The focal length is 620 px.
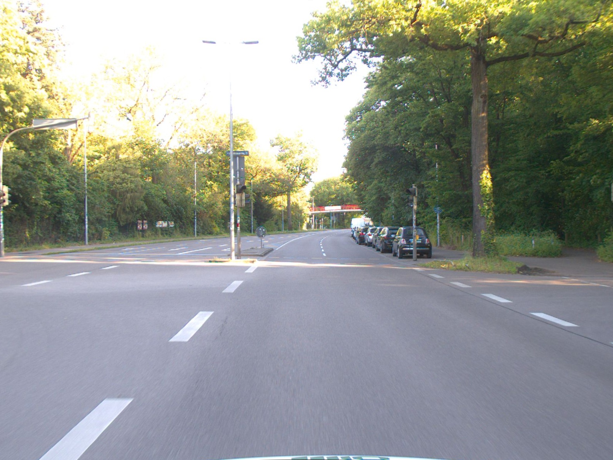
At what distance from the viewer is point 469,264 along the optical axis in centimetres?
2205

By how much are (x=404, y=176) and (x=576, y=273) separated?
33.6 meters

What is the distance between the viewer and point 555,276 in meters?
18.5

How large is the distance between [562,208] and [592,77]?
22.1 metres

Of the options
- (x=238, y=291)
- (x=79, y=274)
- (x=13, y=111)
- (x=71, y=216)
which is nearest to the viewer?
(x=238, y=291)

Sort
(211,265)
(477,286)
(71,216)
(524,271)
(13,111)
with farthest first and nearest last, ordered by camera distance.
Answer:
1. (71,216)
2. (13,111)
3. (211,265)
4. (524,271)
5. (477,286)

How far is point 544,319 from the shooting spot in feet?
34.6

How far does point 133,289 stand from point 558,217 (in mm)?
37265

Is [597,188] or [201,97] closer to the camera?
[597,188]

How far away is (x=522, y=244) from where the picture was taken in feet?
97.7

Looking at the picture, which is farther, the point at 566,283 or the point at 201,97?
the point at 201,97

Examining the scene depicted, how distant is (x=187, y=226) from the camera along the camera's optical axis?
238 ft

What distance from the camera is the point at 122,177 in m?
47.5

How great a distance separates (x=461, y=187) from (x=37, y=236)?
26424 millimetres

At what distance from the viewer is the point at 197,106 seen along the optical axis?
66469 mm

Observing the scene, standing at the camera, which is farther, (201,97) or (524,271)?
(201,97)

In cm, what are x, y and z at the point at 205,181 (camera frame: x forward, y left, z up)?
(7811, 1280, 584)

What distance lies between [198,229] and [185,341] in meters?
68.3

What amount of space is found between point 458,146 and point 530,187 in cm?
1142

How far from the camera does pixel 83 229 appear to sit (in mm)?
45062

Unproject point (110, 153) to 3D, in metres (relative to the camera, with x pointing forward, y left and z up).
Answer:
(52.49, 16.60, 6.14)

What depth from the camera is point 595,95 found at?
29.5 meters

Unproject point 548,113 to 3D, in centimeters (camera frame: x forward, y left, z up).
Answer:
(3816, -1492, 686)
